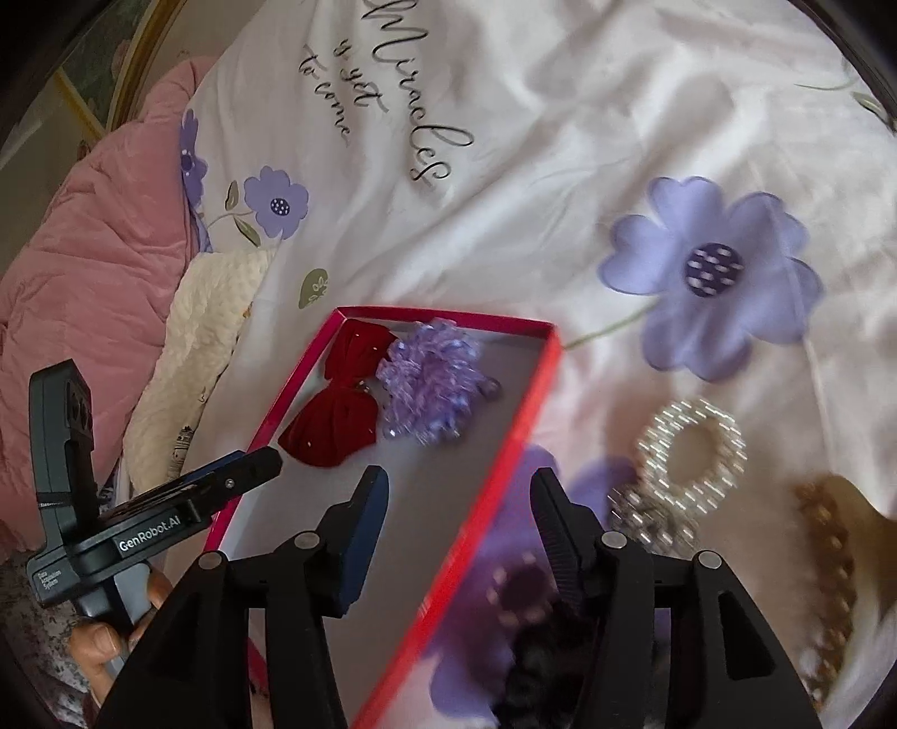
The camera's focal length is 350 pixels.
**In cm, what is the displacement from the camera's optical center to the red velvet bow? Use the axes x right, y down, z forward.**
(-8.8, 1.4, 24.7)

